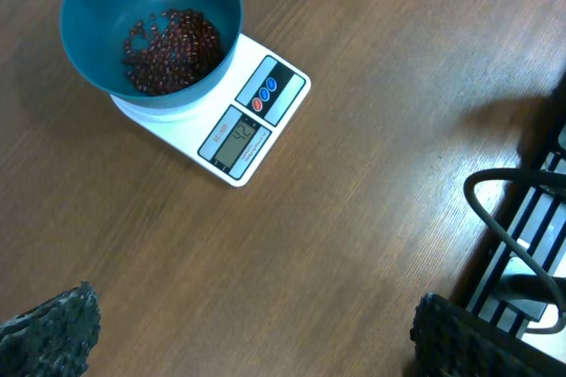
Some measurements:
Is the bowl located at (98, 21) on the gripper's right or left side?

Looks like left.

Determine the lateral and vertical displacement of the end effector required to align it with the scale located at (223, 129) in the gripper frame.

It's 0.043 meters to the left and 0.034 meters down.

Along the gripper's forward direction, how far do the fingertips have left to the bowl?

Estimated 0.318 meters.

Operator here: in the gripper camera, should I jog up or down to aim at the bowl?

Go up to aim at the bowl.

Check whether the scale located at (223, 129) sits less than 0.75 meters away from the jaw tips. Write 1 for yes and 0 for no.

1

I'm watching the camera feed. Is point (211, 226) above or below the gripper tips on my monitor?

In the camera image, point (211, 226) is above the gripper tips.

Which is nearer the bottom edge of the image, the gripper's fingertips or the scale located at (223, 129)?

The gripper's fingertips are closer to the bottom edge than the scale located at (223, 129).

